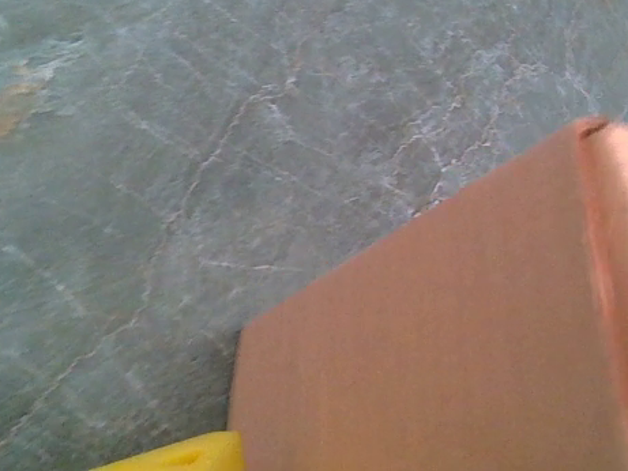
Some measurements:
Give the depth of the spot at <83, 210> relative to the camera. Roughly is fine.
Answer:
13 centimeters
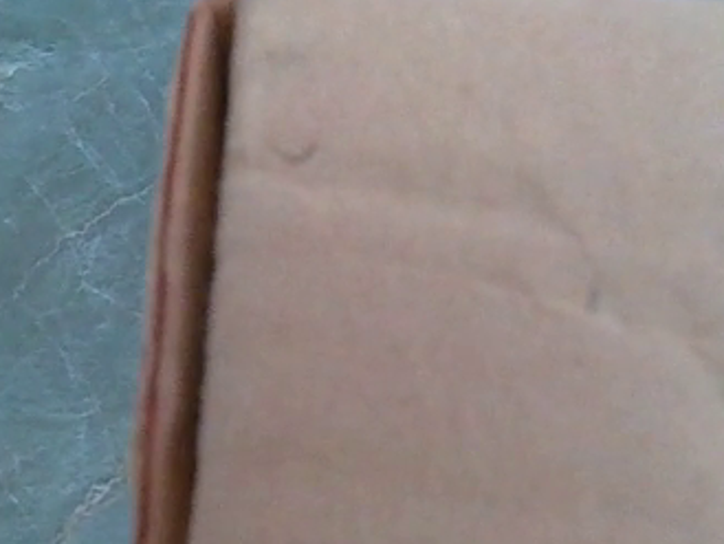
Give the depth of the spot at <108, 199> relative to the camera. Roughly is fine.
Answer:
22 centimeters
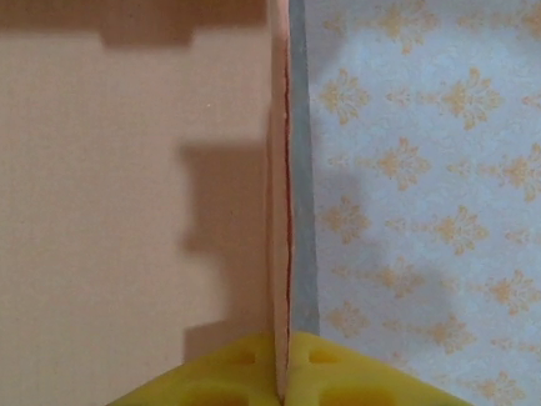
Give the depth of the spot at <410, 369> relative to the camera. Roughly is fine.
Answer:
63 centimeters
